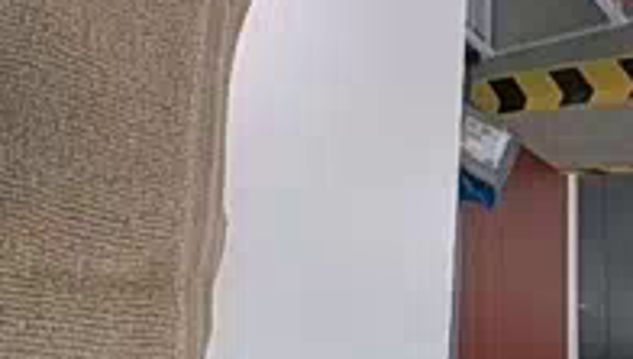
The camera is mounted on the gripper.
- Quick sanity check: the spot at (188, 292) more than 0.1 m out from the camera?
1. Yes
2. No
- 1.
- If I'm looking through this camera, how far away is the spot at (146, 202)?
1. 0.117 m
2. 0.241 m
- 2.
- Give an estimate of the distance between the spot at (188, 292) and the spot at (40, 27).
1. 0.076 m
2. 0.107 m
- 2.
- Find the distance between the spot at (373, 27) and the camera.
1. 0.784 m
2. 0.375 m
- 2.
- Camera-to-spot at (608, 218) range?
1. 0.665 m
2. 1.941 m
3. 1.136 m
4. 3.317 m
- 4.
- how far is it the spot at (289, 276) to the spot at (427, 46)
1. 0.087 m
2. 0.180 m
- 2.
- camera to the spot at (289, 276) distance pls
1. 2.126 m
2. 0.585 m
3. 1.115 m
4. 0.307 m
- 4.
